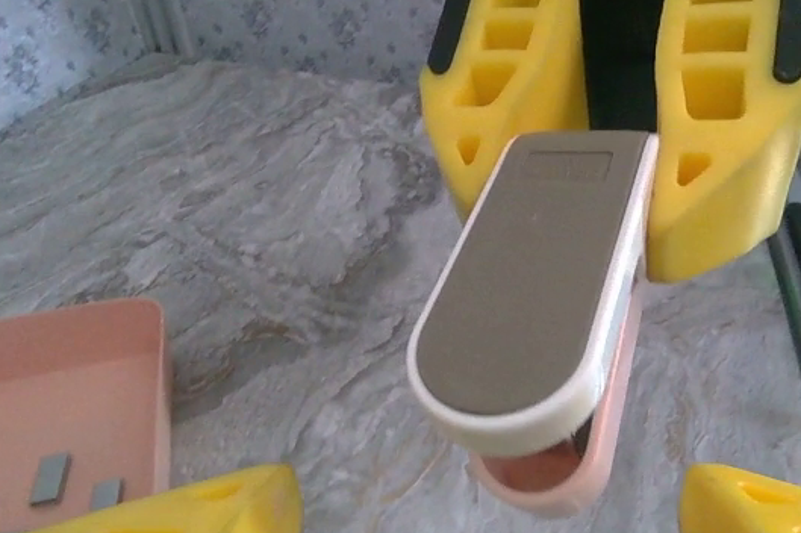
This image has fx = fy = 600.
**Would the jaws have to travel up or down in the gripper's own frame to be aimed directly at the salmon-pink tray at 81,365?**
Move the gripper down.

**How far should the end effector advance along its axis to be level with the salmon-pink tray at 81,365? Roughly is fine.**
That'd be 23 centimeters.

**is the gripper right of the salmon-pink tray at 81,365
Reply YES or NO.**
YES

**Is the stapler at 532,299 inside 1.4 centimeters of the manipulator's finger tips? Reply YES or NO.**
NO

